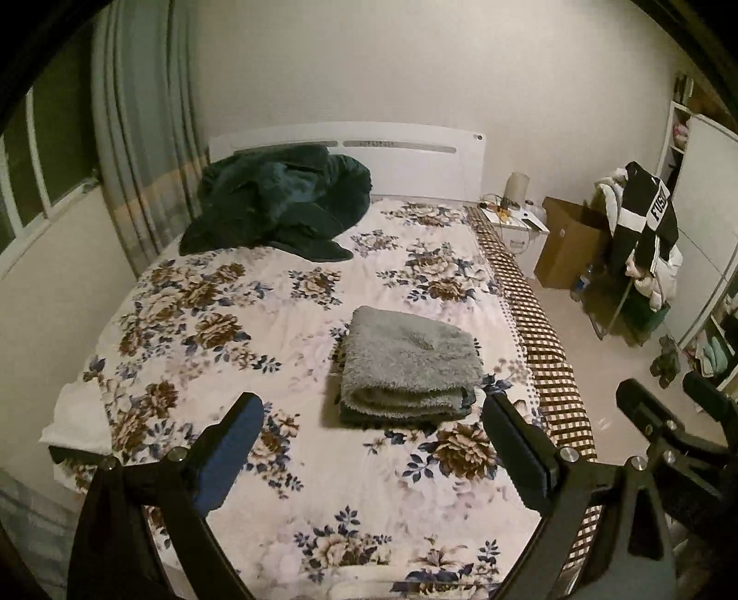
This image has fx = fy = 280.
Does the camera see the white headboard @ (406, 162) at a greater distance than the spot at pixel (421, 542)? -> Yes
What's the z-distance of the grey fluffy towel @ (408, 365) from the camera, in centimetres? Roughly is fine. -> 55 centimetres
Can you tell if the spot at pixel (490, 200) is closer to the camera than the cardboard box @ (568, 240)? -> No
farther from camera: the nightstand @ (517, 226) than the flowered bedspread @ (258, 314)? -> Yes
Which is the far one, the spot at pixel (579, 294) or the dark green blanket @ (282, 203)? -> The spot at pixel (579, 294)
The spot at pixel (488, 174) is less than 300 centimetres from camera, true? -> Yes
